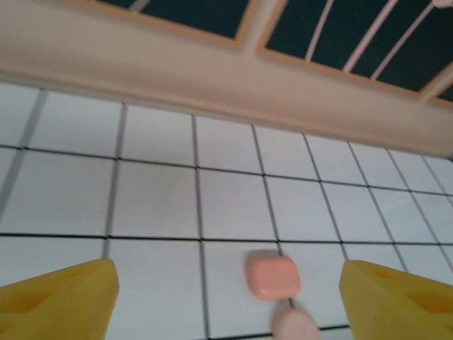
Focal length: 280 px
Jaw opening for the peach case at <272, 276>? [metres] A rough figure will do. Return JSON.

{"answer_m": 0.06}

From where this photo was taken, how far away is the peach case at <272, 276>? [metres] A rough figure will do. Return JSON.

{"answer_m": 0.30}

